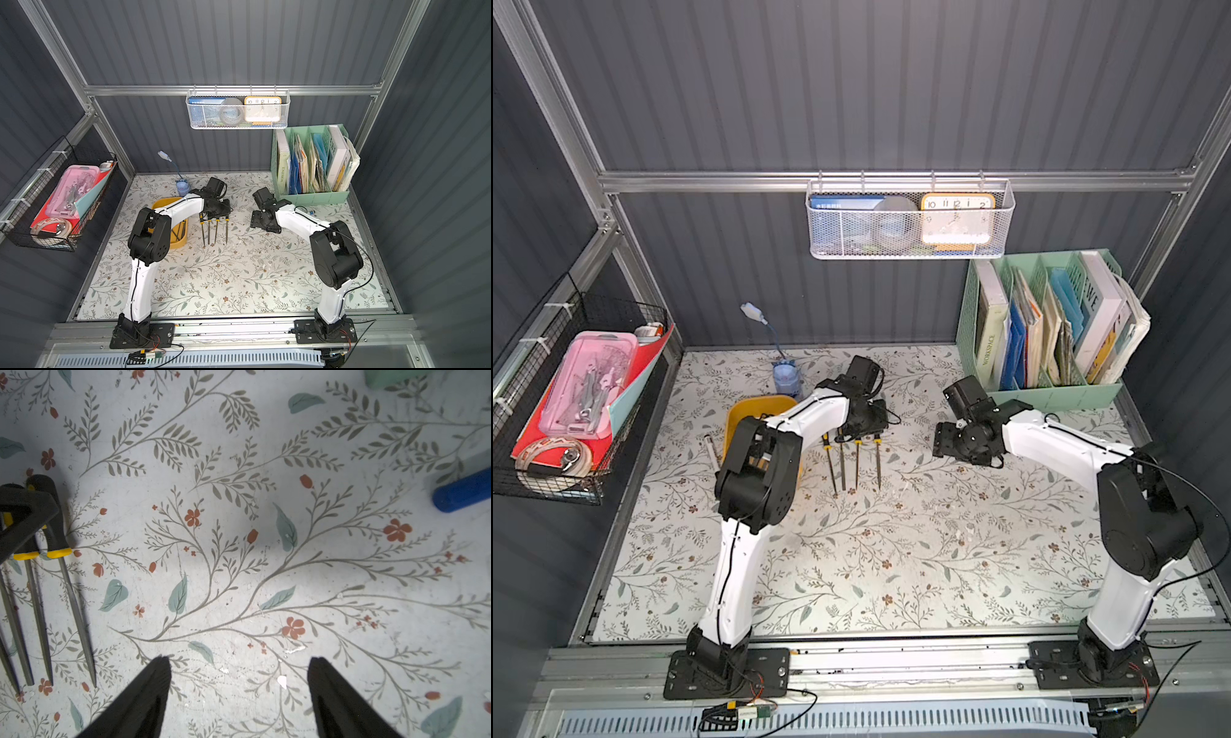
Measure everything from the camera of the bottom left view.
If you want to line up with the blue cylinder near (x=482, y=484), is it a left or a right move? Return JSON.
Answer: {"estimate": "right"}
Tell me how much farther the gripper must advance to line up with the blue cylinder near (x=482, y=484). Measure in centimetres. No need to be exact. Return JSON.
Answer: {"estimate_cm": 5}
